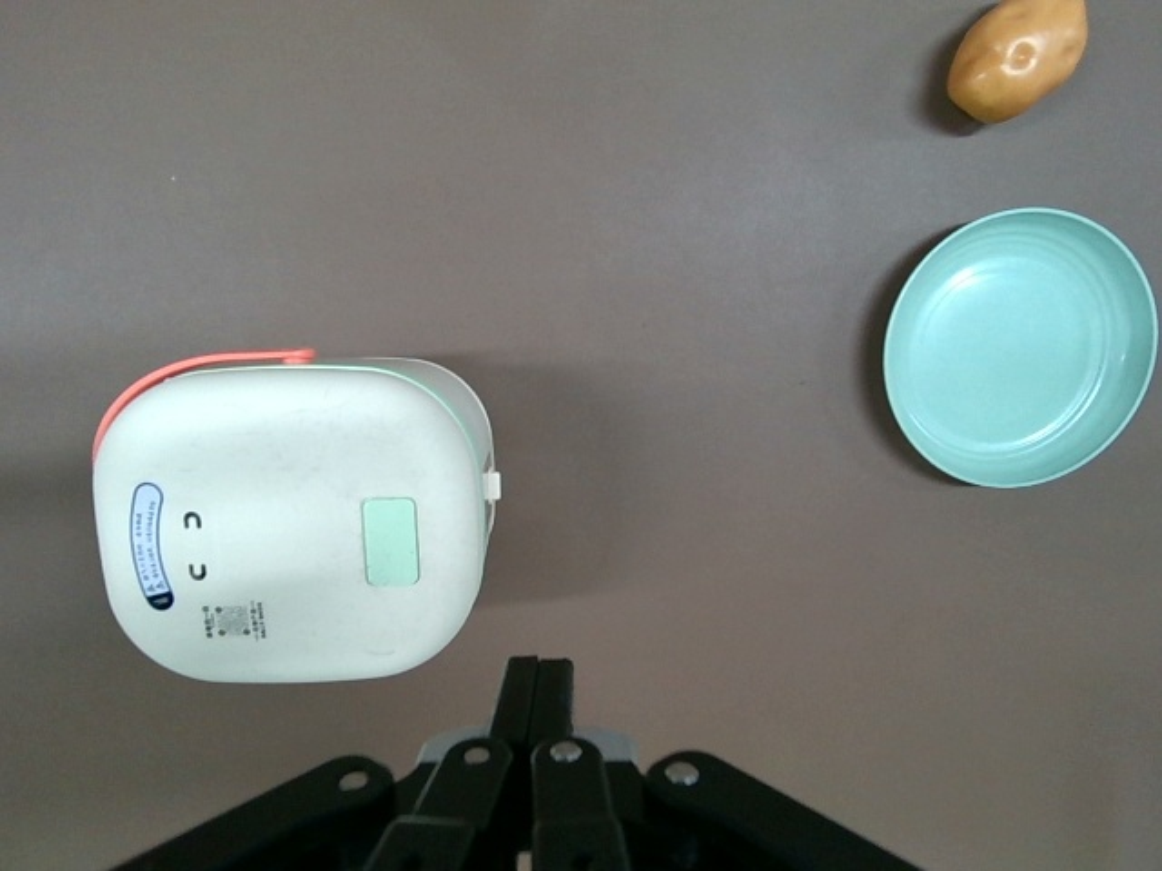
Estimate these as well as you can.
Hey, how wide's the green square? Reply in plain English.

Close to 1.0 in.

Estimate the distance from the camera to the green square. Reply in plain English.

13.2 in.

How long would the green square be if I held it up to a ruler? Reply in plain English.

Best guess, 1.7 in.

